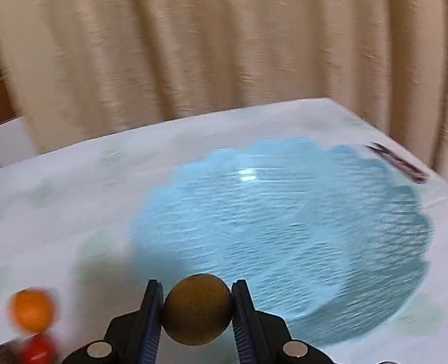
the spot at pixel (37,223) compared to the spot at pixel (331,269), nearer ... The spot at pixel (331,269).
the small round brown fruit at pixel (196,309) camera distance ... 10.3 centimetres.
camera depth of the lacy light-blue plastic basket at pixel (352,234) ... 24.9 centimetres.
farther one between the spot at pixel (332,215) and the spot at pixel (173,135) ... The spot at pixel (173,135).
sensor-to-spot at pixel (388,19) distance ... 65.0 centimetres.
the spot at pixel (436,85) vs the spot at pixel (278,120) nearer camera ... The spot at pixel (278,120).
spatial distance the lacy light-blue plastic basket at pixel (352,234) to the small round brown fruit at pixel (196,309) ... 18.8 centimetres.
